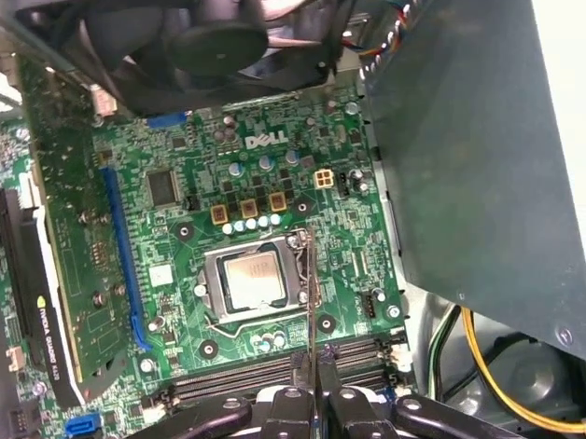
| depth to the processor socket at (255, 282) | 8.9 inches |
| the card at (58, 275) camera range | 6.1 inches |
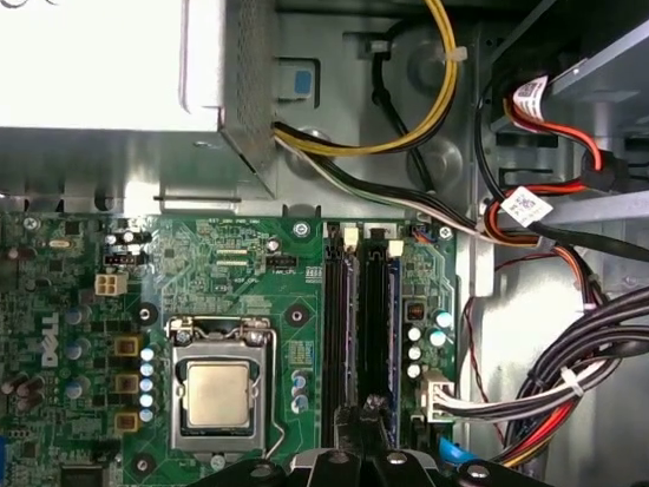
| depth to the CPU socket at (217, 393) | 9.0 inches |
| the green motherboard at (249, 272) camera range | 9.2 inches |
